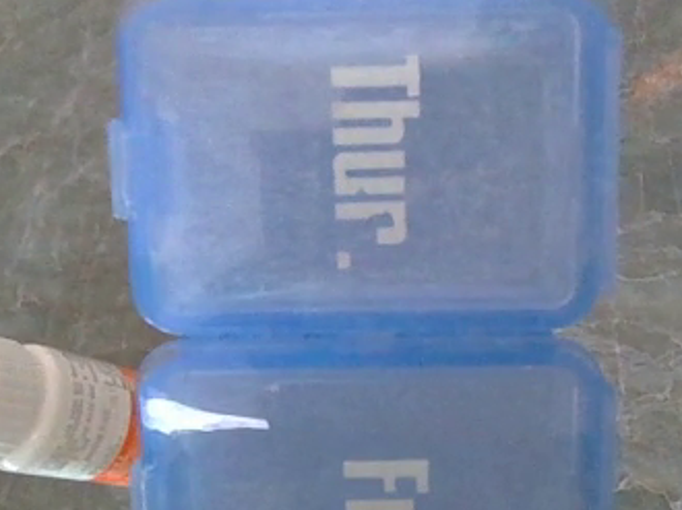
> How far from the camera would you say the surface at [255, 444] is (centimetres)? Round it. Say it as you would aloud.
seven centimetres
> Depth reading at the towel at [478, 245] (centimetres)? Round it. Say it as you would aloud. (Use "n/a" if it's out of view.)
n/a
